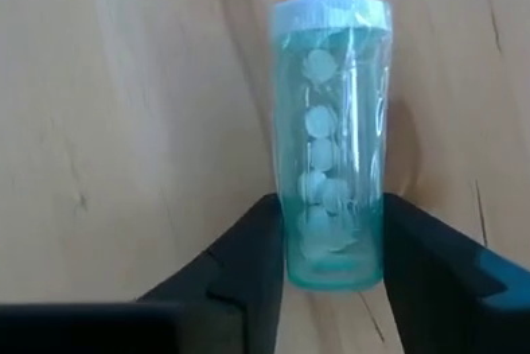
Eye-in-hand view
<question>What two moves in the plane at right angles to the fingers would put the TCP in line with the pale teal medicine bottle at pixel <330, 150>? Round it.</question>
<answer>Left: 0.00 m, then up: 0.02 m.</answer>
<question>distance camera the pale teal medicine bottle at pixel <330, 150>
Round it.</question>
<answer>Roughly 0.09 m.</answer>
